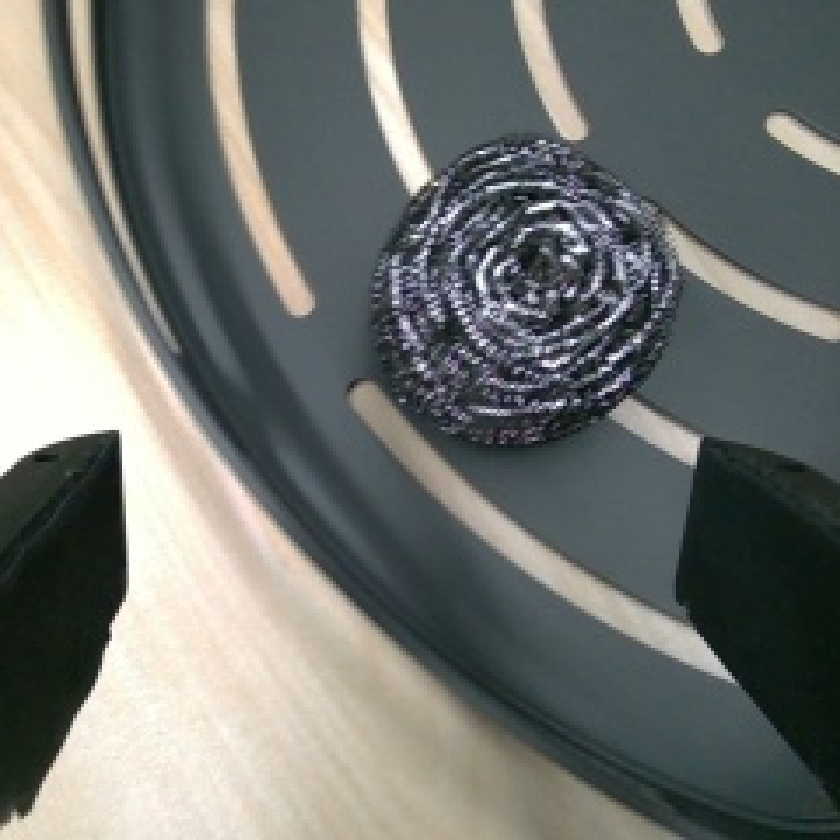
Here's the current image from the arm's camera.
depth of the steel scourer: 0.14 m
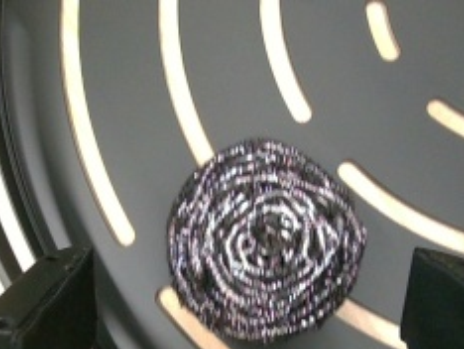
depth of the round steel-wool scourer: 0.12 m
